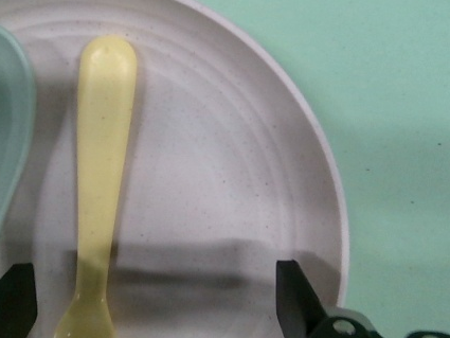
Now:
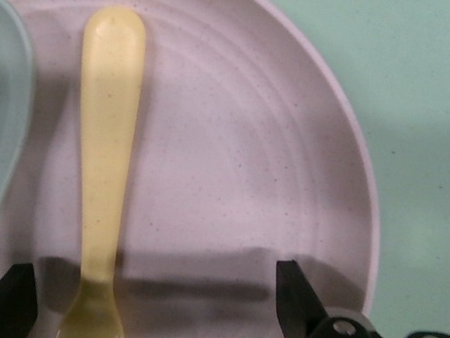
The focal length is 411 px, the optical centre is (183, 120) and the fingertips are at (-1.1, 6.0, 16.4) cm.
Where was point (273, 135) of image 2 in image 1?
[254, 154]
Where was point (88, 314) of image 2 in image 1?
[83, 316]
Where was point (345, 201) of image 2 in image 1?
[318, 211]
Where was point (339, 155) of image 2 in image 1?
[313, 173]
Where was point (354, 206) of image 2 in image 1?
[326, 215]
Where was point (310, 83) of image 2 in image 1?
[286, 107]
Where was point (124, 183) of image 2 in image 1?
[116, 198]
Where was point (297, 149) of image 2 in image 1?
[276, 168]
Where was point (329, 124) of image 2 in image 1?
[304, 145]
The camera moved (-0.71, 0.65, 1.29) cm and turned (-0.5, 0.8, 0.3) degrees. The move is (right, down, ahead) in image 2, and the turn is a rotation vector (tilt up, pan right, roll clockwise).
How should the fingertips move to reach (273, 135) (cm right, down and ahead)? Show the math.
In image 1: (254, 154)
Lens distortion: small
Corrected for the turn = (254, 154) rotated by (0.5, -0.8, -0.3) degrees = (248, 150)
Disparity in x = 248 - 273 = -25 px
Pixels from centre = 248 - 183 = 65 px
Depth = (focal length · move right - pixels from centre · move ahead) / disparity = (411 · (-0.71) - 65 · 1.29) / (-25) = (-291.81 - 83.85) / (-25) = -375.66 / (-25) = 15.0 cm
Right of the camera = (x - centre x) · depth / focal length = (273 - 183) · 15.0 / 411 = 3.3 cm
Down from the camera = (y - centre y) · depth / focal length = (135 - 120) · 15.0 / 411 = 0.5 cm
Offset = (right, down, depth) - fingertips = (3.3, 0.5, 15.0) - (-1.1, 6.0, 16.4) = (4.4, -5.5, -1.4) cm
Would closing now pinch that exact spot? no
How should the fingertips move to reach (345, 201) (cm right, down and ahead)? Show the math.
In image 1: (318, 211)
Lens distortion: small
Corrected for the turn = (318, 211) rotated by (0.5, -0.8, -0.3) degrees = (312, 206)
Disparity in x = 312 - 345 = -33 px
Pixels from centre = 312 - 183 = 129 px
Depth = (focal length · move right - pixels from centre · move ahead) / disparity = (411 · (-0.71) - 129 · 1.29) / (-33) = (-291.81 - 166.41) / (-33) = -458.22 / (-33) = 13.9 cm
Right of the camera = (x - centre x) · depth / focal length = (345 - 183) · 13.9 / 411 = 5.5 cm
Down from the camera = (y - centre y) · depth / focal length = (201 - 120) · 13.9 / 411 = 2.7 cm
Offset = (right, down, depth) - fingertips = (5.5, 2.7, 13.9) - (-1.1, 6.0, 16.4) = (6.6, -3.3, -2.5) cm
Would closing now pinch that exact spot? no
